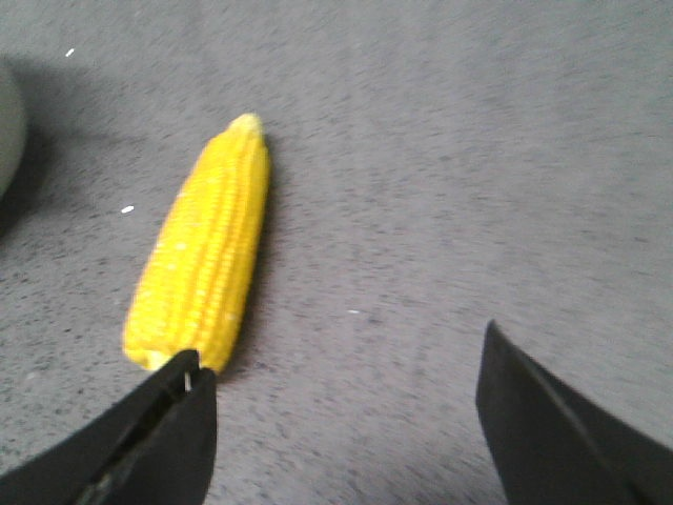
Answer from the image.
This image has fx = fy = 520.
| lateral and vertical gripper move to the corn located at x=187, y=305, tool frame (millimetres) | left 71; down 42 |
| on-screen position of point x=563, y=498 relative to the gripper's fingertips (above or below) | below |
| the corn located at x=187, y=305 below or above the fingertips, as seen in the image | above |
